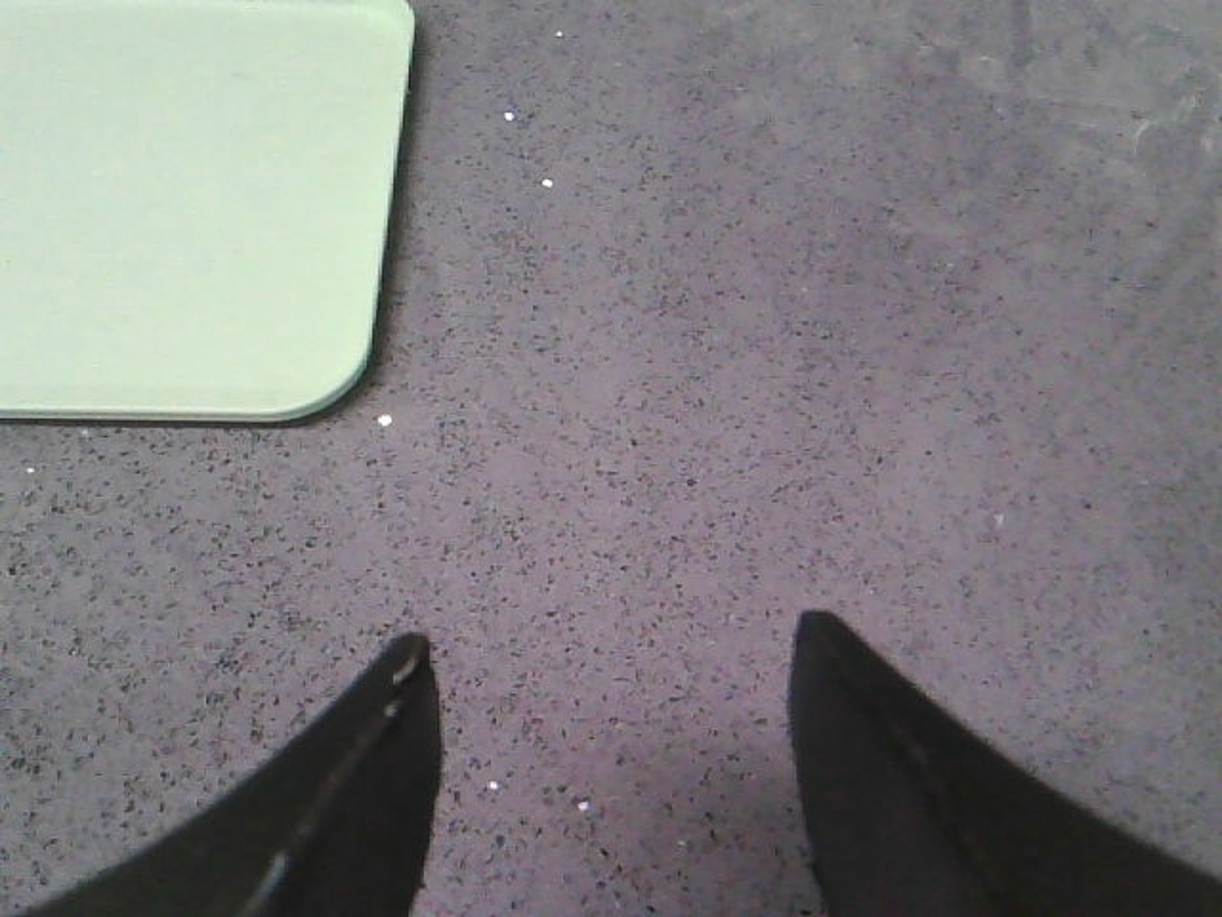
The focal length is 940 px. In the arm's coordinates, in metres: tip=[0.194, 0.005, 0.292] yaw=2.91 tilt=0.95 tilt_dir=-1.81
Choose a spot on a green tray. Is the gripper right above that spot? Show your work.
Green tray: pixel (197, 148)
Spot straight below the gripper: (618, 907)
Offset right in the image ≈ -0.184 m
Offset up in the image ≈ 0.306 m
Image right, in the arm's axes = (cos(yaw), sin(yaw)) = (cos(2.91), sin(2.91)) = (-0.973, 0.230)
Image up, in the arm's axes = (-sin(yaw), cos(yaw)) = (-0.230, -0.973)
Move = offset right * image right + offset up * image up = -0.184 * (-0.973, 0.230) + 0.306 * (-0.230, -0.973) = (0.109, -0.340) m
New position = tip + move = (0.194, 0.005) + (0.109, -0.340) = (0.303, -0.335) m
Distance to move = sqrt(0.109^2 + (-0.340)^2) = 0.357 m
Lined up (within 0.02 m)? 0.357 >= 0.02, so no
